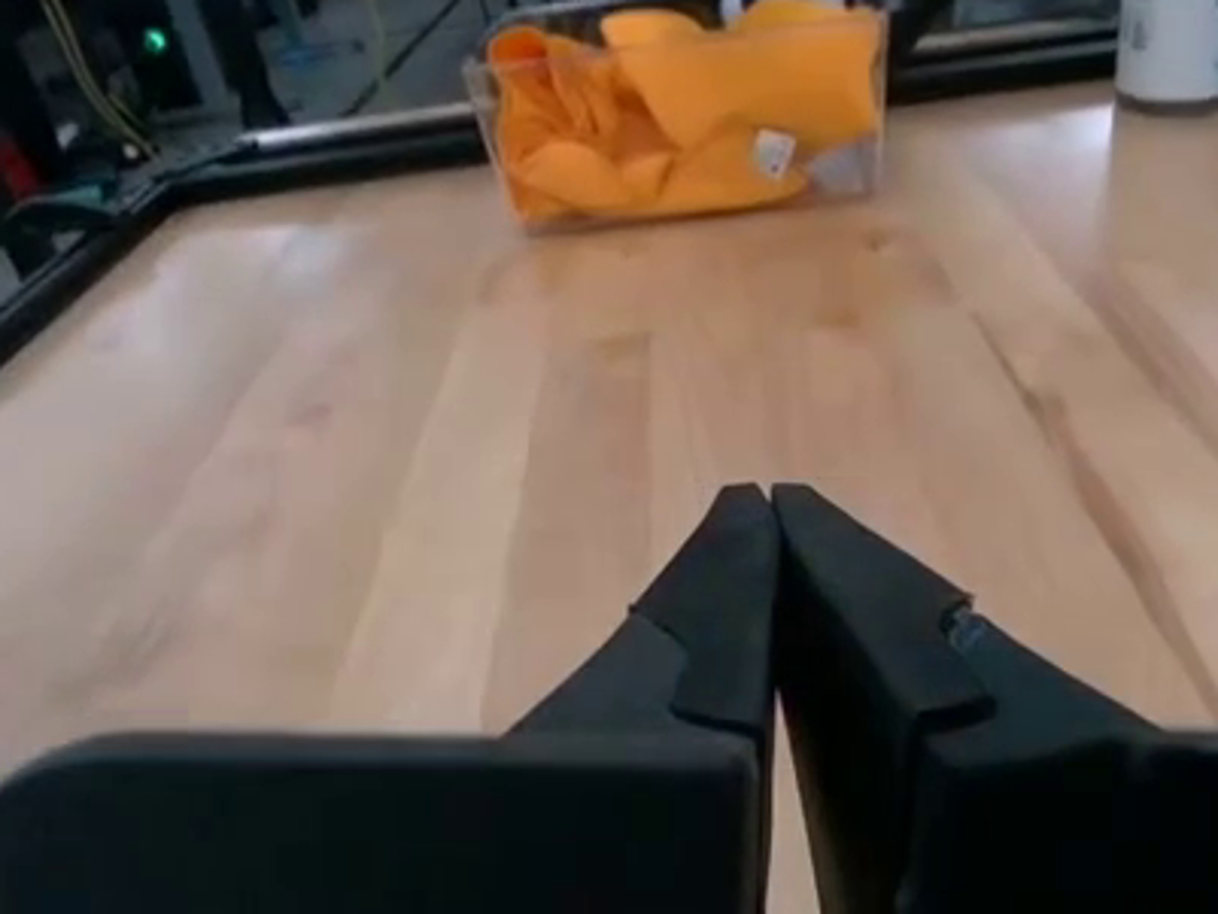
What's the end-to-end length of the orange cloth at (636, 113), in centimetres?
20.8
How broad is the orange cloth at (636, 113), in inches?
4.2
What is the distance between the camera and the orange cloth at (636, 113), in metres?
0.544
